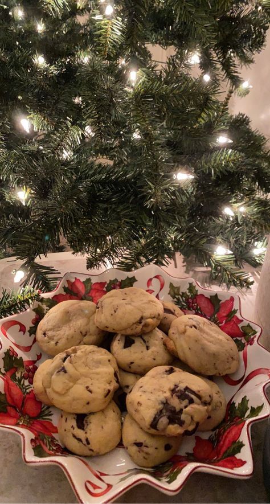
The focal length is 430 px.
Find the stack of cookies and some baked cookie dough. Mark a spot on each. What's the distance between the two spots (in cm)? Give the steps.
Stack of cookies: at (131, 374), depth ≈ 38.3 cm
Baked cookie dough: at (170, 401), depth ≈ 33.1 cm
Gap across the image ≈ 3.1 cm
Depth gap = 38.3 - 33.1 = 5.2 cm
Distance = √(gap across the image² + depth gap²) = √(3.1² + 5.2²) = 6.1 cm
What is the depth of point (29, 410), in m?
0.374
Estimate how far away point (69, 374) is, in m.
0.353
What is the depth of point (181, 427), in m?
0.321
